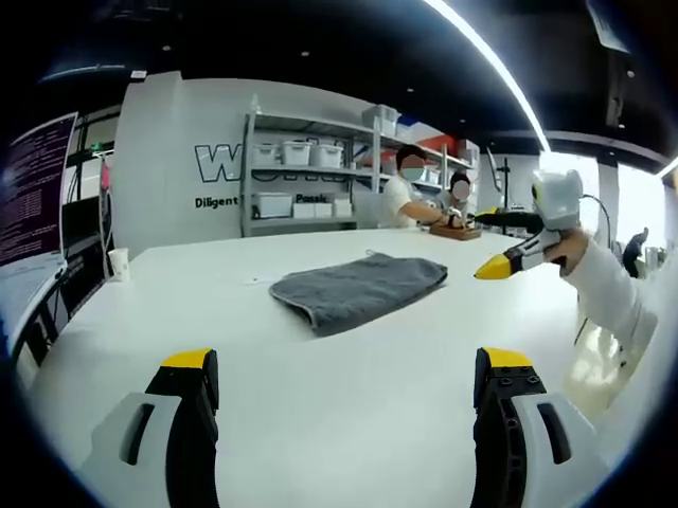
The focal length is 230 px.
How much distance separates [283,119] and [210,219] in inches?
55.56

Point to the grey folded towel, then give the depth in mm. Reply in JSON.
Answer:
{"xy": [357, 288], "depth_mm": 467}

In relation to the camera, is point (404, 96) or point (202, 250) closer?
point (202, 250)

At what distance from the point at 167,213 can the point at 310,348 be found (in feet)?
8.692

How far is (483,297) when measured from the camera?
43.7 centimetres

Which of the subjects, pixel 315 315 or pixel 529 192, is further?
pixel 529 192

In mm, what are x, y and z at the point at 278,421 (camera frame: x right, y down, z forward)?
(-62, 159, 162)

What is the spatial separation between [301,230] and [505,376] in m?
2.887

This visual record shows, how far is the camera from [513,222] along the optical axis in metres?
0.282

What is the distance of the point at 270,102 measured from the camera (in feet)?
7.586

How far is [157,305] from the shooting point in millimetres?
330

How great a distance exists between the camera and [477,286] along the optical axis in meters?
0.505

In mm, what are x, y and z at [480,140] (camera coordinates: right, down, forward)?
(3492, -2897, 4426)

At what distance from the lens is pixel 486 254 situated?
85.0 centimetres

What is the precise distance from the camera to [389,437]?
0.149 meters

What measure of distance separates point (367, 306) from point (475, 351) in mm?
195

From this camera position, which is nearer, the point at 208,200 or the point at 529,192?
the point at 208,200

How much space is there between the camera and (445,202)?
2.237 m
